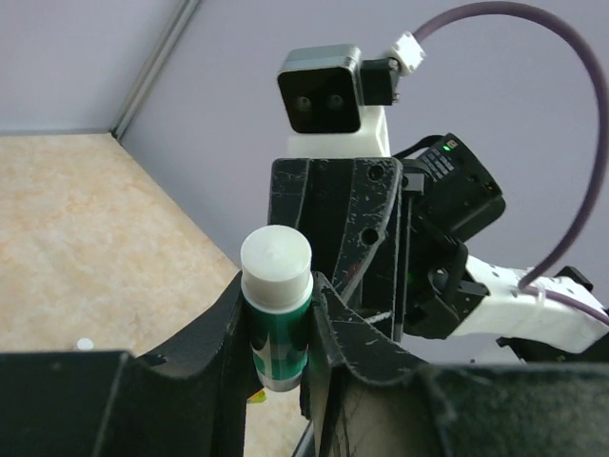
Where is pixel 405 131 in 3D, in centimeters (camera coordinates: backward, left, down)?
(-75.2, -18.1, -17.4)

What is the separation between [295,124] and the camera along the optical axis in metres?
0.235

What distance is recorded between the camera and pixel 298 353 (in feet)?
0.414

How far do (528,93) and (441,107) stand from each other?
133 mm

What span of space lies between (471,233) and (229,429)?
0.262m

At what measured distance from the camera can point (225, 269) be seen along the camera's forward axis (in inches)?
32.53

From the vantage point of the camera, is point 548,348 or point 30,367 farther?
point 548,348

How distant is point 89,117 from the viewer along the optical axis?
0.853m

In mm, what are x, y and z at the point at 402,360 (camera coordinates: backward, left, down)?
(-78, -18, 25)

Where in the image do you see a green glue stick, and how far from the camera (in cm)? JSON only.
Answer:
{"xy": [279, 314], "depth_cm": 11.1}

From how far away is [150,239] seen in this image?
737 millimetres

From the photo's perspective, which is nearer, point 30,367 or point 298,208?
point 30,367

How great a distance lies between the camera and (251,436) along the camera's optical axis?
586 mm

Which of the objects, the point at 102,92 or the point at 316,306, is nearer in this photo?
the point at 316,306

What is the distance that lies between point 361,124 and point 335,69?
0.034m

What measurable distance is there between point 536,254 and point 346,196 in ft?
2.092

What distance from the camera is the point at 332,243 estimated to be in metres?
0.211

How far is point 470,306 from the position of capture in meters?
0.337
